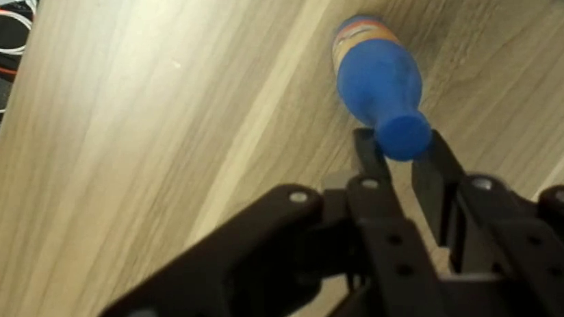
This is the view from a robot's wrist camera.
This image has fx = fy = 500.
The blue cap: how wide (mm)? 16
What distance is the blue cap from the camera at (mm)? 152
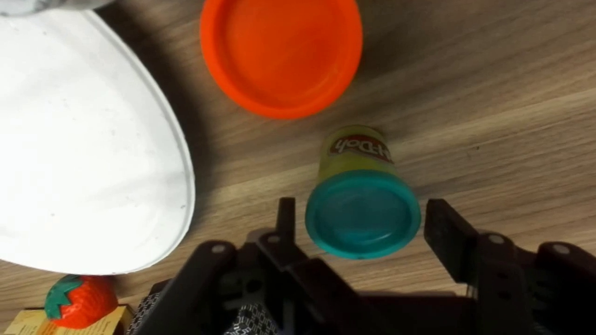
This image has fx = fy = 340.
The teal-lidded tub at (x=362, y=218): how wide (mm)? 43
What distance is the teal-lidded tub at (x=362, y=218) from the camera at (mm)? 145
